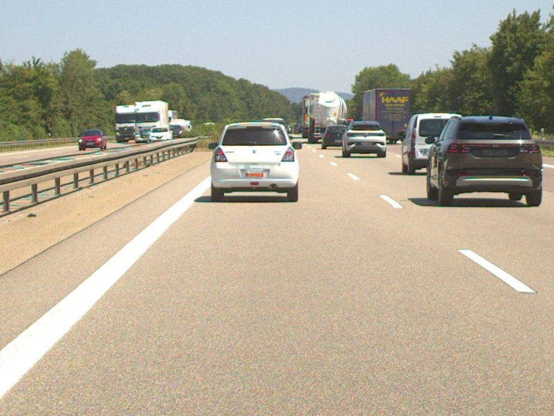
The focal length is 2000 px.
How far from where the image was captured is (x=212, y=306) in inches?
656

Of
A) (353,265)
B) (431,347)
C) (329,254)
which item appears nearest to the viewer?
(431,347)

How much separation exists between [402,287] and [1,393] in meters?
7.80

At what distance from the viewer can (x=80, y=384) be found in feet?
38.5

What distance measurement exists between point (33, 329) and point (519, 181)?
21041mm

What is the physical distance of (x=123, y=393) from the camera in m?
11.4

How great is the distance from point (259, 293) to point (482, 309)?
2.23 meters

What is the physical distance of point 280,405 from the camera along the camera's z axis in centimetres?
1085

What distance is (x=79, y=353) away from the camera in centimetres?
1342

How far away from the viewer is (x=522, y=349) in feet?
44.2

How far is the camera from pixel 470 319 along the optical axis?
15589 millimetres

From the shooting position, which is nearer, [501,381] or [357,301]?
[501,381]

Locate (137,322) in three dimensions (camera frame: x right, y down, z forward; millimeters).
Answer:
(-1074, 866, 15398)

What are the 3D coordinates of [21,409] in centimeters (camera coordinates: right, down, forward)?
(-136, 107, 1073)

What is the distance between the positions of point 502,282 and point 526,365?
21.0 ft

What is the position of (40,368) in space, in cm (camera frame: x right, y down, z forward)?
(-147, 99, 1249)

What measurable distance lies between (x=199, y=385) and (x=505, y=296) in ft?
20.9

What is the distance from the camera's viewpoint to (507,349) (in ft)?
44.4

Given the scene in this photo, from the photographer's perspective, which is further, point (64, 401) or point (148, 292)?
point (148, 292)

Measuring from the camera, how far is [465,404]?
10826mm

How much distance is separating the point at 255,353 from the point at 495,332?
2.11m

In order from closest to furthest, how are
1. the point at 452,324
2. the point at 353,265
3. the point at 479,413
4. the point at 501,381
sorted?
the point at 479,413, the point at 501,381, the point at 452,324, the point at 353,265

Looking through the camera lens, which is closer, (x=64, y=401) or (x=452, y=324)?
(x=64, y=401)
